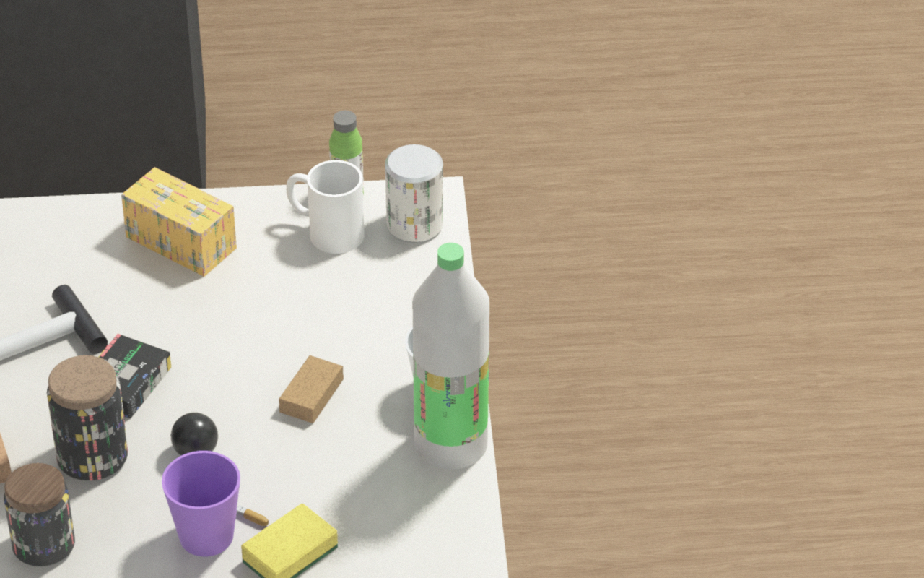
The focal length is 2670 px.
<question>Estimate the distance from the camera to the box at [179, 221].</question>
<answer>Close to 3.38 metres.</answer>
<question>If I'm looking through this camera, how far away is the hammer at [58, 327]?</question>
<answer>Approximately 3.32 metres.</answer>
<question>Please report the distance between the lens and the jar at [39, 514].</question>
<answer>I'd say 3.00 metres.</answer>
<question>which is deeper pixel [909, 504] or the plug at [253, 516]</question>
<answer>Pixel [909, 504] is further.</answer>
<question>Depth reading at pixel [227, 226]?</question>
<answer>3.41 metres.</answer>
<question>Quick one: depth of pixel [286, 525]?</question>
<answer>Estimated at 3.07 metres.</answer>
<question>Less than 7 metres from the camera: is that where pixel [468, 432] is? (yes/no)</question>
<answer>Yes.</answer>
